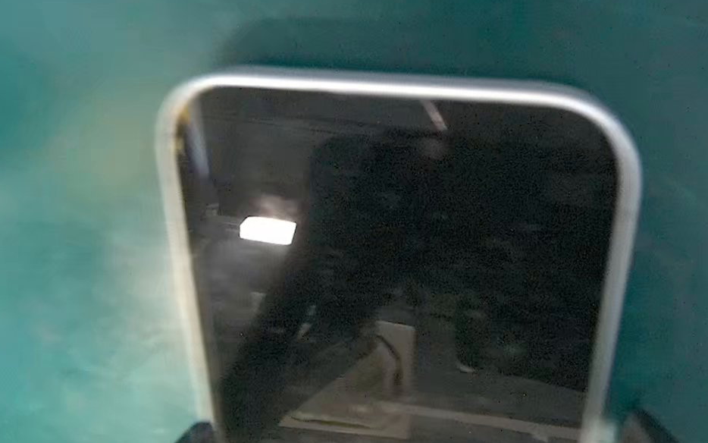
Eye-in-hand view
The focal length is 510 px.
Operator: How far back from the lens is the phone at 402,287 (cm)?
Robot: 9 centimetres
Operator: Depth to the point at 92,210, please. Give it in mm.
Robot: 103 millimetres
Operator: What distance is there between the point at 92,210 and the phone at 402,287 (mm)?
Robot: 61 millimetres
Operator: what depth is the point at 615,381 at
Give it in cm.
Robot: 9 centimetres
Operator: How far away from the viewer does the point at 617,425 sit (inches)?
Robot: 4 inches
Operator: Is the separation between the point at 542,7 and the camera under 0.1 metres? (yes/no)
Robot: Yes
